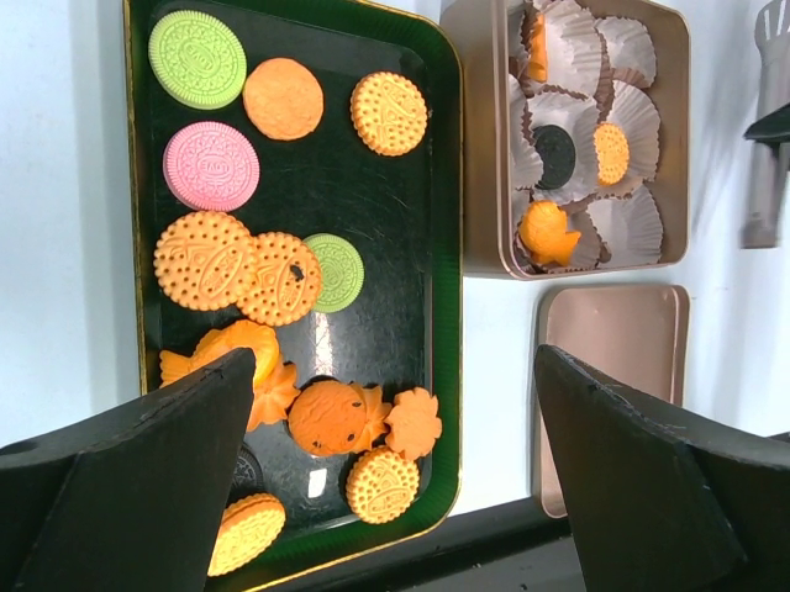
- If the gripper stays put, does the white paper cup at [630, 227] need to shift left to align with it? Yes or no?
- Yes.
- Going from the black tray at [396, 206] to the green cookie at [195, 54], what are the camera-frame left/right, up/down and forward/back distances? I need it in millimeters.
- Left: 97 mm, then up: 60 mm, then back: 71 mm.
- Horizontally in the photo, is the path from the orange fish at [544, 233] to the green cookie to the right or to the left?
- Left.
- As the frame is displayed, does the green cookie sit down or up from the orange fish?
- Up.
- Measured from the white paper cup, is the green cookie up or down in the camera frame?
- Up.
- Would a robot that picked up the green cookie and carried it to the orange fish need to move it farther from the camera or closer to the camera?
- Farther.
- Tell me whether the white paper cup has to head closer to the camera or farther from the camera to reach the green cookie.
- Closer.
